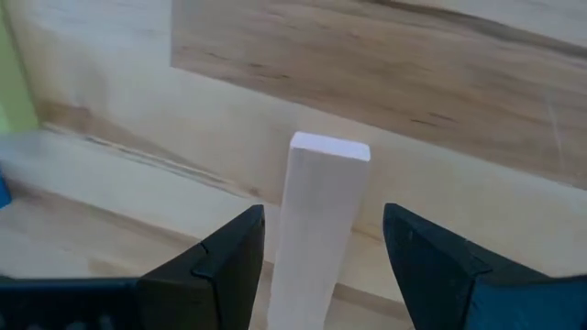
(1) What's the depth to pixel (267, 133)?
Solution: That's 12.8 centimeters.
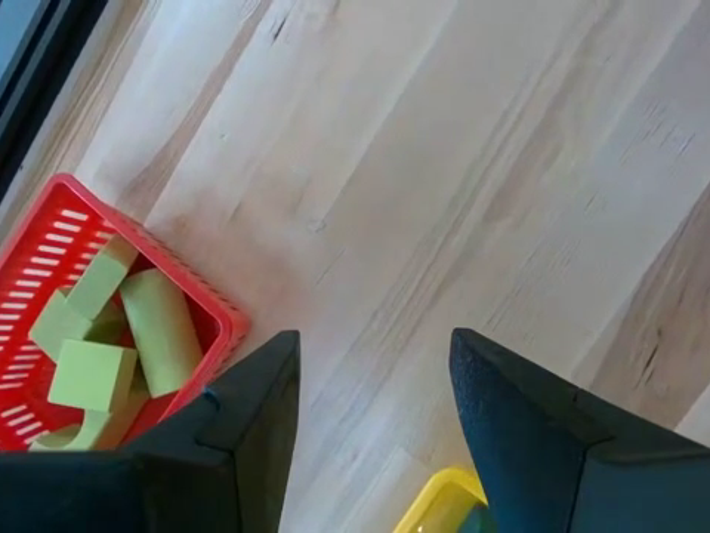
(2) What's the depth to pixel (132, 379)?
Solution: That's 23.4 centimeters.
